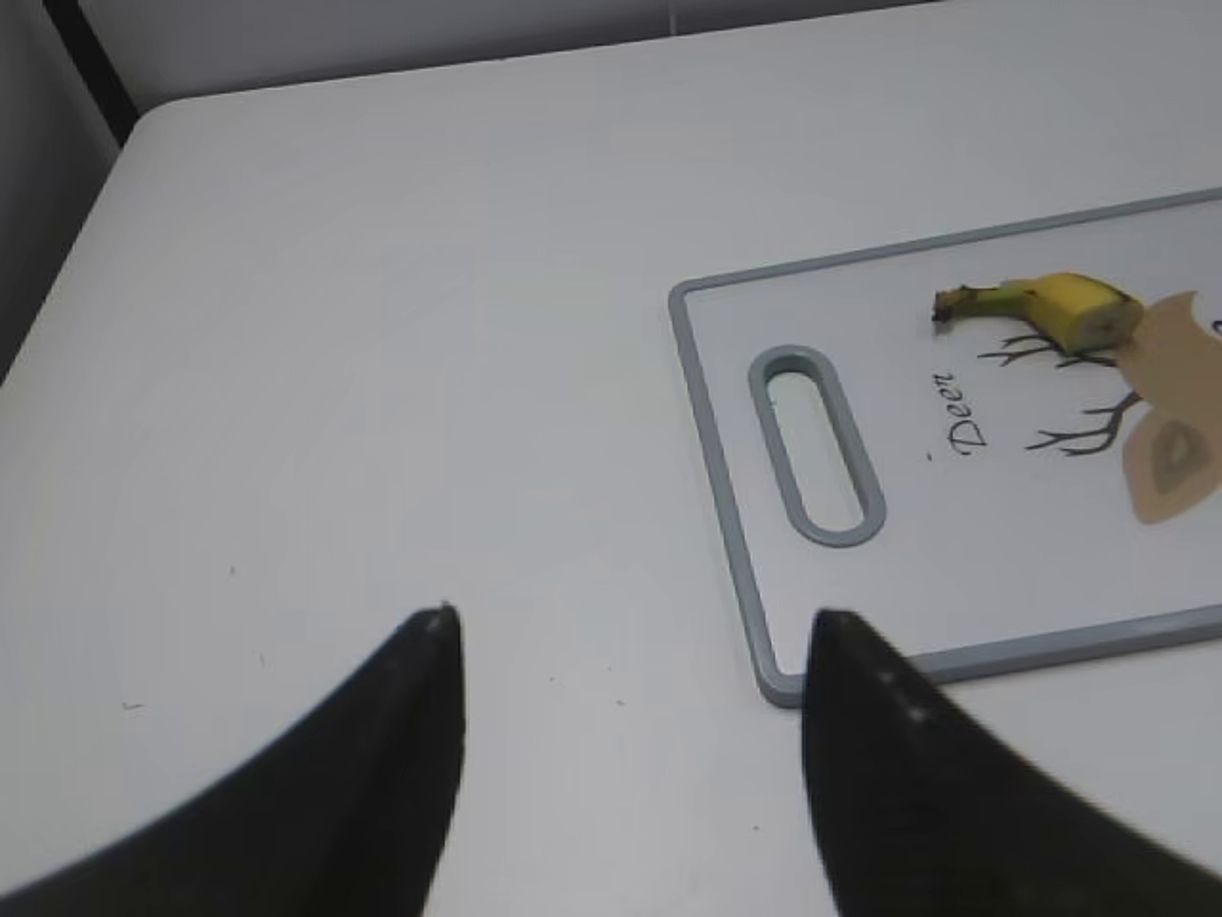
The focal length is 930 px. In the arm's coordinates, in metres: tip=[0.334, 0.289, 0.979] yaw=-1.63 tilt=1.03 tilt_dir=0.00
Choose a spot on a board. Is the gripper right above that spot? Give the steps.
Board: pixel (728, 478)
Going straight down, the gripper lands: below the picture
Error right in the picture ~ 0.026 m
Error up in the picture ~ 0.186 m
Picture right, in the arm's axes = (cos(yaw), sin(yaw)) = (cos(-1.63), sin(-1.63)) = (-0.059, -0.998)
Picture up, in the arm's axes = (-sin(yaw), cos(yaw)) = (0.998, -0.059)
Move = error right * picture right + error up * picture up = 0.026 * (-0.059, -0.998) + 0.186 * (0.998, -0.059) = (0.184, -0.037) m
Target = tip + move = (0.334, 0.289) + (0.184, -0.037) = (0.518, 0.252) m
Length of the move = sqrt(0.184**2 + (-0.037)**2) = 0.188 m
Lined up (within 0.02 m)? 0.188 >= 0.02, so no
